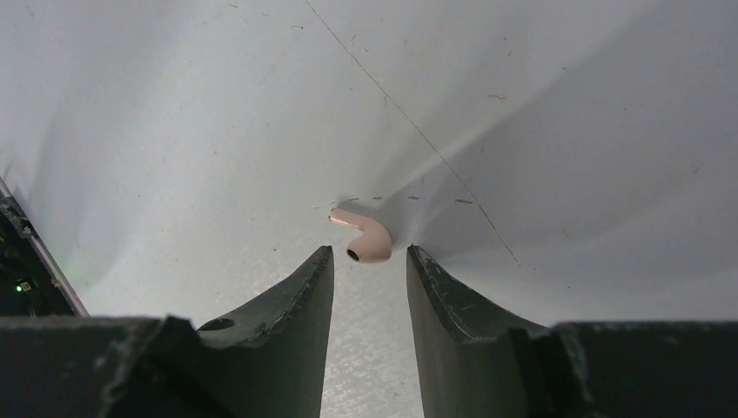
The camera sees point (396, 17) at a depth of 12.9 centimeters.
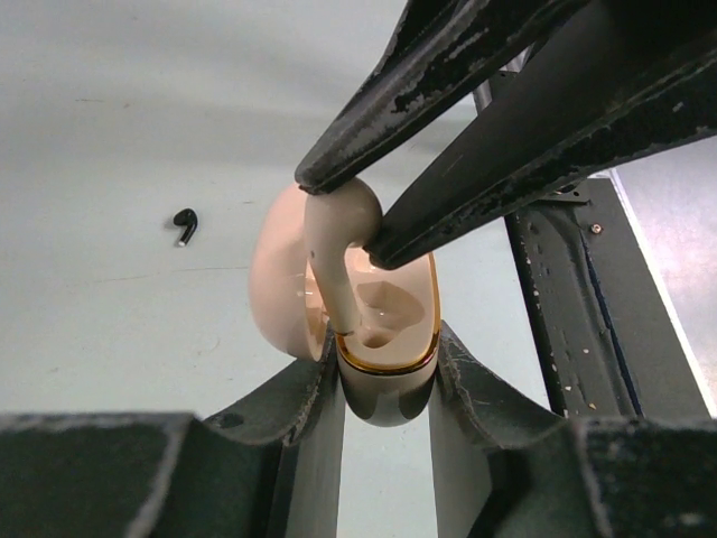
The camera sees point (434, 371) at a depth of 10.5 centimeters.
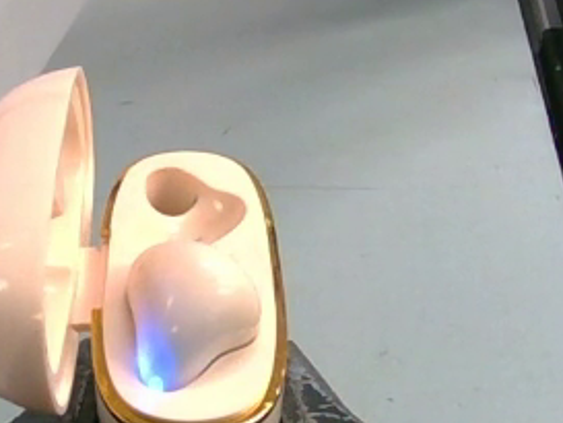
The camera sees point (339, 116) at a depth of 49.9 centimeters.
